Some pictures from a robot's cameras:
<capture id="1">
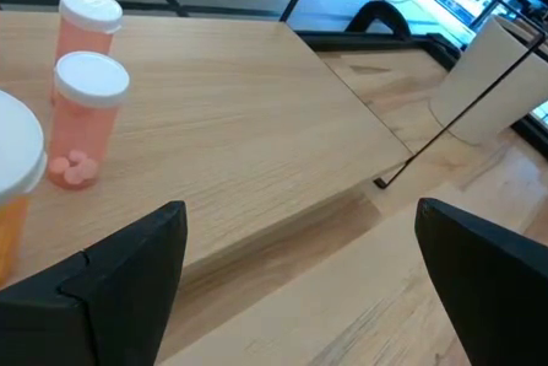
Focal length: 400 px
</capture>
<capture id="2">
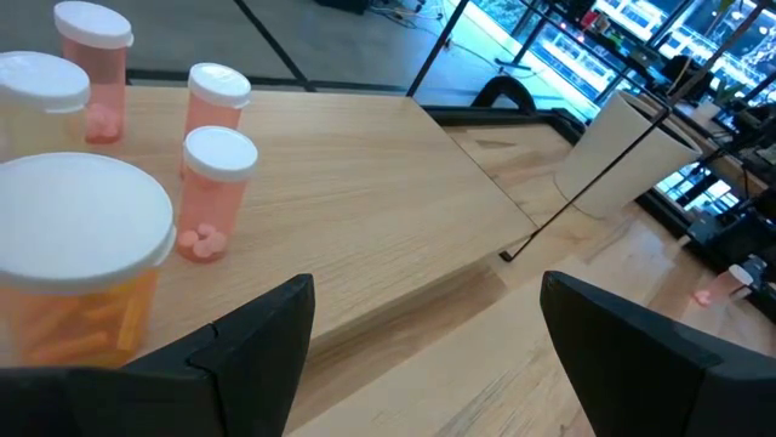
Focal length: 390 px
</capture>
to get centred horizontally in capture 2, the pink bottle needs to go right.
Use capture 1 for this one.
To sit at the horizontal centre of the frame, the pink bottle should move right.
